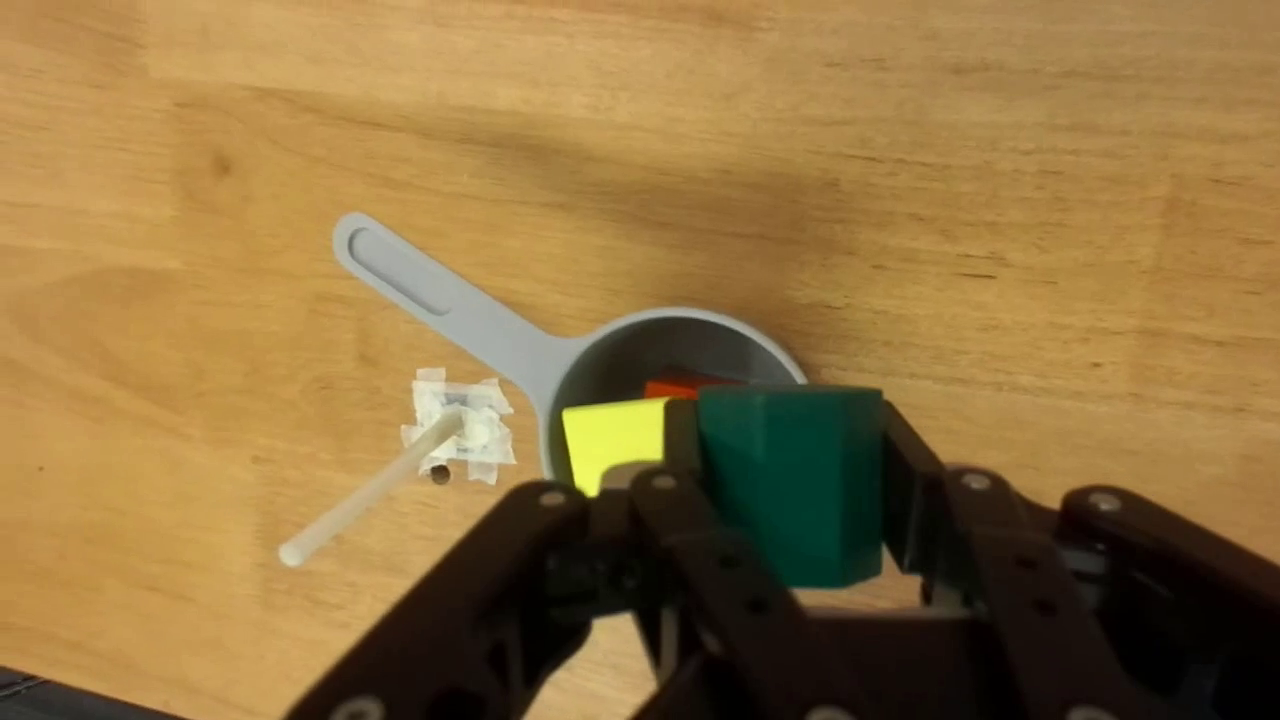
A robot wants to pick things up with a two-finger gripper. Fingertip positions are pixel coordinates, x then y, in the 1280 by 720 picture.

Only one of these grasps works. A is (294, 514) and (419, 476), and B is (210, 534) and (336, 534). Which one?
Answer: A

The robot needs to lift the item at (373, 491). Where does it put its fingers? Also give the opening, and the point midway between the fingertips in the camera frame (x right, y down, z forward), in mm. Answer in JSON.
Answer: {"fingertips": [[316, 488], [403, 501]], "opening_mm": 31, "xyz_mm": [-90, 42, 233]}

